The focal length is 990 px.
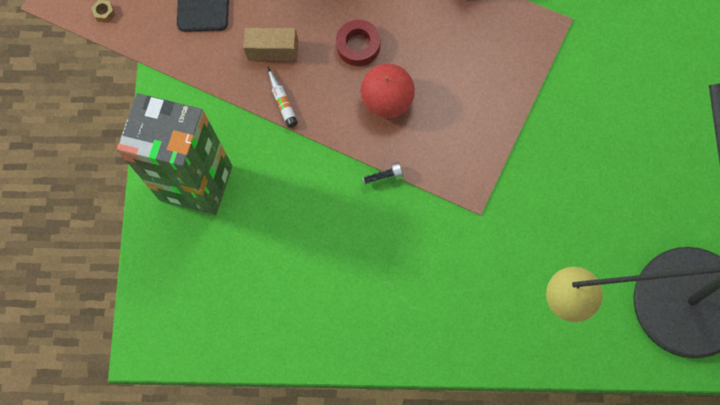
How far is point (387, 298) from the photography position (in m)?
1.208

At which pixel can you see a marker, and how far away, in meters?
[282,101], 1.269 meters

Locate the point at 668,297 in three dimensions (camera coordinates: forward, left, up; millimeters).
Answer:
(1179, -367, -113)

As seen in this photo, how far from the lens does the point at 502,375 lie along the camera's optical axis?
3.856 feet

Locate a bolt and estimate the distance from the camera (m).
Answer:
[385, 173], 1.235 m

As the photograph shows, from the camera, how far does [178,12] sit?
1320 millimetres

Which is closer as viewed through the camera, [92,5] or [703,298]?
[703,298]

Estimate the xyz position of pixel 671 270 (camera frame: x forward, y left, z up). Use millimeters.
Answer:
(1188, -373, -81)

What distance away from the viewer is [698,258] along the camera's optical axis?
119.1cm

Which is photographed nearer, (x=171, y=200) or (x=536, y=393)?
(x=171, y=200)

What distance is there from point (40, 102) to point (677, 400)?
1562mm

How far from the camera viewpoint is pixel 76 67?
7.641 feet

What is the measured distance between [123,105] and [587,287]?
155.0 centimetres

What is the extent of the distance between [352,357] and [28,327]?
1.205 meters

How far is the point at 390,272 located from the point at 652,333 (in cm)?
31.9

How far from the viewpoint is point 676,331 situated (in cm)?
116.7

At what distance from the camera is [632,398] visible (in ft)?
6.746

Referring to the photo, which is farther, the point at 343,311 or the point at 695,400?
the point at 695,400

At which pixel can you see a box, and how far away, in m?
(271,44), 1.268 m

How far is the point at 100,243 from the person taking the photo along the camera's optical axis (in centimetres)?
220.4
